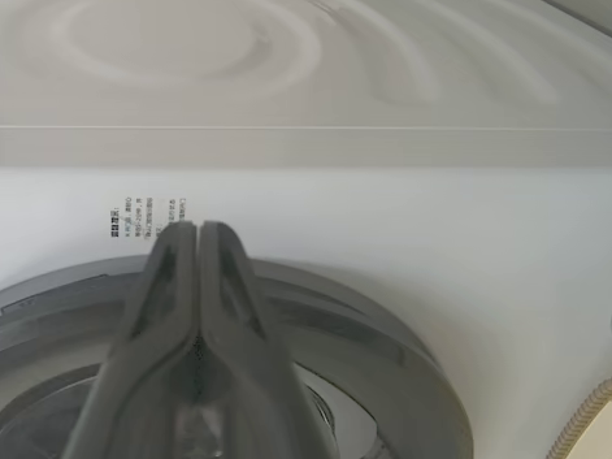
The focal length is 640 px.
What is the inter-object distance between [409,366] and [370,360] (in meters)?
0.029

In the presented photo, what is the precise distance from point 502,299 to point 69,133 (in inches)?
12.71

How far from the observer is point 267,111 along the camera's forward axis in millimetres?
453

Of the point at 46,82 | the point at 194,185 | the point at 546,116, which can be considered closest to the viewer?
the point at 194,185

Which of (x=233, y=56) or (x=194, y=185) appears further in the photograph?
(x=233, y=56)

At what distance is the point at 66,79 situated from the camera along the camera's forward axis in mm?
450

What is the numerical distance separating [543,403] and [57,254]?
0.410m

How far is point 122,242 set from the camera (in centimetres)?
39.0

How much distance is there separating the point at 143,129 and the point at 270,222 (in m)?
0.103

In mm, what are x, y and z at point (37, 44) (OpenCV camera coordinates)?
(-227, -157, 502)

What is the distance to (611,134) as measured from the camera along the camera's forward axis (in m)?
0.495

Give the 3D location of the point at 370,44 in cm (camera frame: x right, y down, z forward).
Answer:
(5.8, -17.3, 60.7)

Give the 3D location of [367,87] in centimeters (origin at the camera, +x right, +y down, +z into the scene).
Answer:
(4.6, -11.2, 51.5)

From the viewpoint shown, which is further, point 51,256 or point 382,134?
point 382,134

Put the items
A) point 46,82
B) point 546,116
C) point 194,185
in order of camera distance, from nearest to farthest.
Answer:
point 194,185 → point 46,82 → point 546,116

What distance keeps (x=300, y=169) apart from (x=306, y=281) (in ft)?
0.252

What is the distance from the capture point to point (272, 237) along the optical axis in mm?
413

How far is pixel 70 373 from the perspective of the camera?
16.55 inches

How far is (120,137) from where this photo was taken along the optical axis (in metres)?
0.391

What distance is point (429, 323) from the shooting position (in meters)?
0.488

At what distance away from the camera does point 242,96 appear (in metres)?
0.470

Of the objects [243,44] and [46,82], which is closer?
[46,82]

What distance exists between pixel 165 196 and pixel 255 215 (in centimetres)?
5.8
